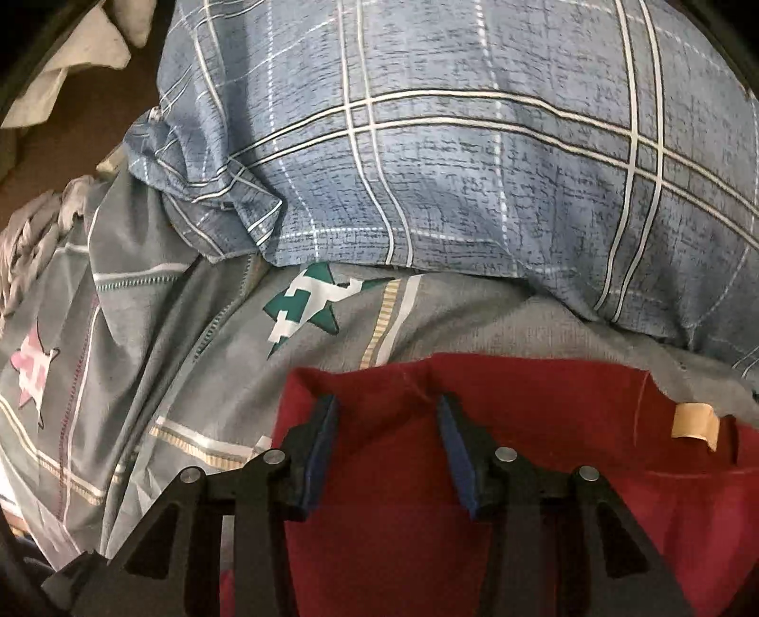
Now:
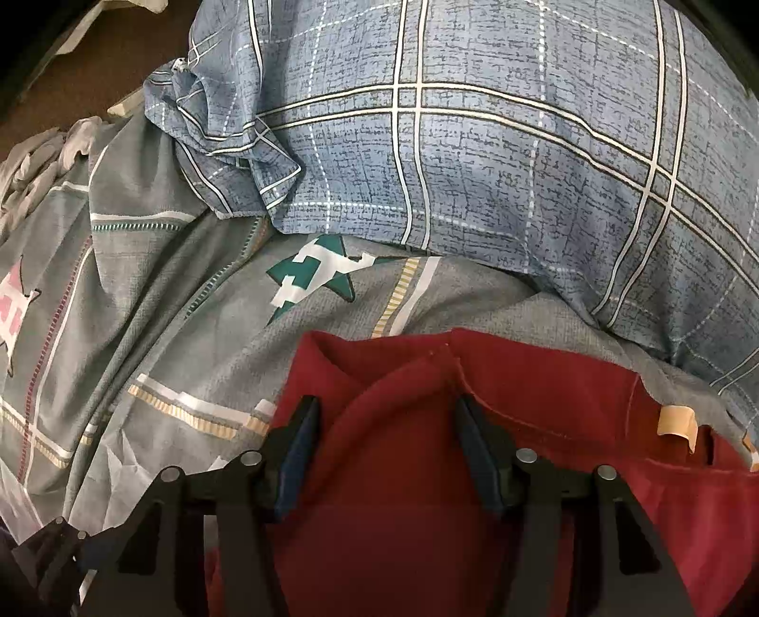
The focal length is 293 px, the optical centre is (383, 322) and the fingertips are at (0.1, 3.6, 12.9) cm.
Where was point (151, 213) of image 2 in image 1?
[147, 268]
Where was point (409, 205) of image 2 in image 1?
[388, 223]
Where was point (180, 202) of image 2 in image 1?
[173, 253]
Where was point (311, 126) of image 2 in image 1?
[281, 160]
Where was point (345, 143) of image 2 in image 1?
[314, 171]
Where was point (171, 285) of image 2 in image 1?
[177, 331]
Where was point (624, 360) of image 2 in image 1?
[631, 358]
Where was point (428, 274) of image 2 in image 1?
[410, 295]
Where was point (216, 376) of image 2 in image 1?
[224, 414]
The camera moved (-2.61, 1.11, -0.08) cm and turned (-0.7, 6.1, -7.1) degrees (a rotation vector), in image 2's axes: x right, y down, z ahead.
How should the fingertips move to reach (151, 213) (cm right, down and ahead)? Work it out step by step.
Same point in image 1: (147, 268)
Lens distortion: large, but it mostly cancels out here
Without the rotation = (147, 268) rotated by (0.7, -6.1, 7.1) degrees = (100, 225)
Shift in x = 100 - 151 = -51 px
Pixels from centre = 100 - 383 = -283 px
Depth = (focal length × move right - pixels from centre × move ahead) / shift = (293 × (-2.61) - (-283) × (-0.08)) / (-51) = (-764.73 - 22.64) / (-51) = -787.37 / (-51) = 15.4 cm
Right of the camera ≈ -17.2 cm
Down from the camera ≈ -8.0 cm
From the fingertips = (right, down, depth) - fingertips = (-17.2, -8.0, 15.4) - (0.1, 3.6, 12.9) = (-17.3, -11.6, 2.5) cm
Between the fingers? no
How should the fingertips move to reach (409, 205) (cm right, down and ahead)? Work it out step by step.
Same point in image 1: (388, 223)
Lens distortion: small
Without the rotation = (388, 223) rotated by (0.7, -6.1, 7.1) degrees = (369, 218)
Shift in x = 369 - 409 = -40 px
Pixels from centre = 369 - 383 = -14 px
Depth = (focal length × move right - pixels from centre × move ahead) / shift = (293 × (-2.61) - (-14) × (-0.08)) / (-40) = (-764.73 - 1.12) / (-40) = -765.85 / (-40) = 19.1 cm
Right of the camera ≈ 1.8 cm
Down from the camera ≈ -8.2 cm
From the fingertips = (right, down, depth) - fingertips = (1.8, -8.2, 19.1) - (0.1, 3.6, 12.9) = (1.7, -11.8, 6.2) cm
Between the fingers? no
